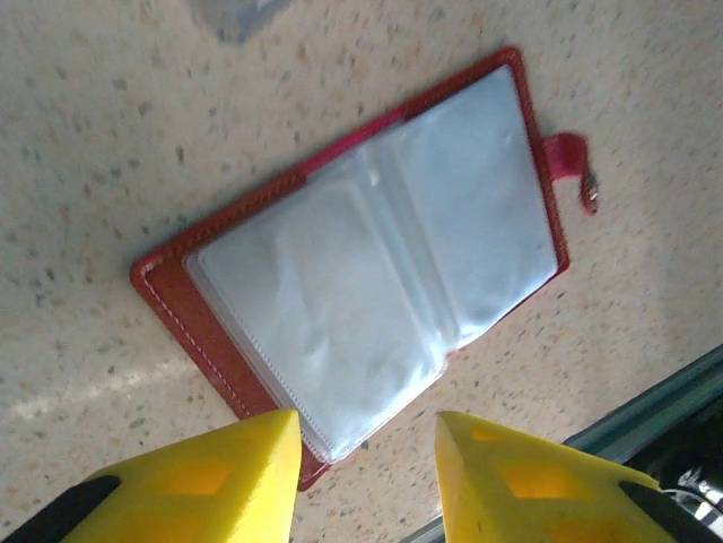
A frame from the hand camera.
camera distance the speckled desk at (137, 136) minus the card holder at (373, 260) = -0.035 m.
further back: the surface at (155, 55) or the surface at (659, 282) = The surface at (659, 282).
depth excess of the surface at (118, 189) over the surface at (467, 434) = 0.040 m.
